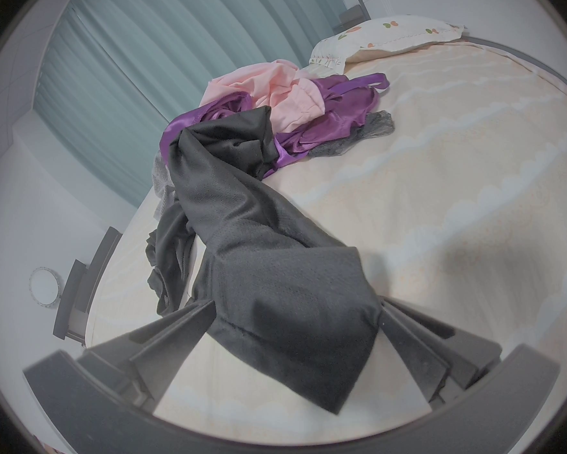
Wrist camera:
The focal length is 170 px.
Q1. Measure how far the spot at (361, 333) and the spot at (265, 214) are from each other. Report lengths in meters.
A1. 0.098 meters.

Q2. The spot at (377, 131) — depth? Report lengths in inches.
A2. 5.2 inches.

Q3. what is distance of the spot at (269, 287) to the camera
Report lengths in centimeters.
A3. 9.5 centimeters.

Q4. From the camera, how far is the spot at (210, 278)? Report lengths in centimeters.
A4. 14.0 centimeters.

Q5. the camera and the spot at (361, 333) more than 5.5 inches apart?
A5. No.

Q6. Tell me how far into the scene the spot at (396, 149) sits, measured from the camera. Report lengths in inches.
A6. 4.5 inches.

